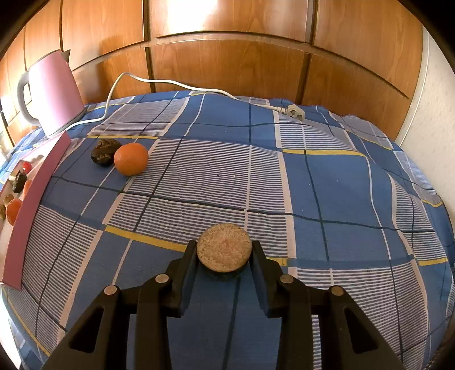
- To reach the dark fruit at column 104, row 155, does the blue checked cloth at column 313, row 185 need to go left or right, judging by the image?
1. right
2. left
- 2
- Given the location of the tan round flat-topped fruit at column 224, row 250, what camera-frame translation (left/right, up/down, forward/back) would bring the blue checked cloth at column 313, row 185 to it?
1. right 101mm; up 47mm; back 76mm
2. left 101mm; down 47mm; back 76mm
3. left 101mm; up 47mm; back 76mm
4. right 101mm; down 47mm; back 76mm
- 2
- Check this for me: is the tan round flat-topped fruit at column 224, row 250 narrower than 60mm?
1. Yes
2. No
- 1
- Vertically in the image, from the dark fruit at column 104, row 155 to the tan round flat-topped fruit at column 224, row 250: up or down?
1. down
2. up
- 1
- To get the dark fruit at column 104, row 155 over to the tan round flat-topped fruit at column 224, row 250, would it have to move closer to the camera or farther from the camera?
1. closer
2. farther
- 1
